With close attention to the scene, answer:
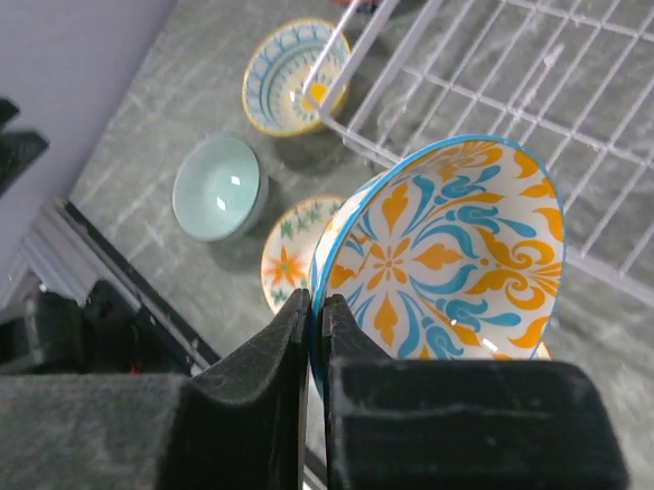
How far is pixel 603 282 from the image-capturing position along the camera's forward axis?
332mm

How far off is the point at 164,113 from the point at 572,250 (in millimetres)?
516

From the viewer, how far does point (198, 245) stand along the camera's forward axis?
0.53 m

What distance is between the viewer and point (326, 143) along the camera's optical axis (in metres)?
0.47

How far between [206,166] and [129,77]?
0.29 metres

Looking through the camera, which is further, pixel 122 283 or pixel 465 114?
pixel 122 283

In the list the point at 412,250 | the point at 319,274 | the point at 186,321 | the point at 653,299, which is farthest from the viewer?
the point at 186,321

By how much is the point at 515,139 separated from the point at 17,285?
71.6 cm

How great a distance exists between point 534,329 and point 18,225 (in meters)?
0.73

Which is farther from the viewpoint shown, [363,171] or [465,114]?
[363,171]

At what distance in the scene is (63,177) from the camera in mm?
670

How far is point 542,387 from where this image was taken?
0.03 meters

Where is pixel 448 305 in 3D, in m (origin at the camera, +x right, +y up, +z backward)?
(0.057, -0.029, -0.206)

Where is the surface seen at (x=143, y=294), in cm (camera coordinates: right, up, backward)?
(-22.8, -6.2, -55.1)

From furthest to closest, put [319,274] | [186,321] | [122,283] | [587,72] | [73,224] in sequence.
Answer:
[73,224]
[122,283]
[186,321]
[587,72]
[319,274]

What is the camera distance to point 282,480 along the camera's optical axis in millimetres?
57

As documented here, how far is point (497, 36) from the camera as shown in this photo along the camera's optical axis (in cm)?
40.4

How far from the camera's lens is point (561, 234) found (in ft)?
0.63

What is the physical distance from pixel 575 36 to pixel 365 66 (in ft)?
0.64

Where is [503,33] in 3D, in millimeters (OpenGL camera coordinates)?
(164, 197, -402)

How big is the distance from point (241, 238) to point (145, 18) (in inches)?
15.02

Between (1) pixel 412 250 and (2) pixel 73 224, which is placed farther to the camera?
(2) pixel 73 224

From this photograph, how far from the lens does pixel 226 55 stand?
56.0cm
